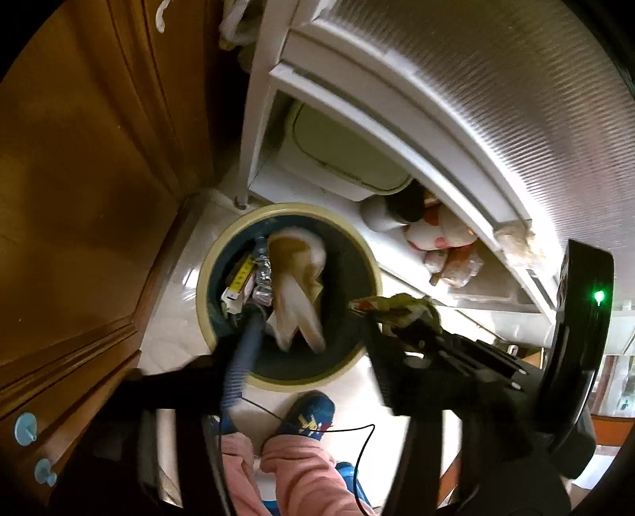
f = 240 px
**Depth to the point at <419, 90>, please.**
11.6 cm.

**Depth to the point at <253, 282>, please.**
38.2 cm.

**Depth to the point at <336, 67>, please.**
12.4 cm.

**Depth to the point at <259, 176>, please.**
41.4 cm.

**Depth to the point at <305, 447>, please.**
41.5 cm.

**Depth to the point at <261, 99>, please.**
17.3 cm.

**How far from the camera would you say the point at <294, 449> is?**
40.7 cm.

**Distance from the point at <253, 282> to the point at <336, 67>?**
32.6 cm.

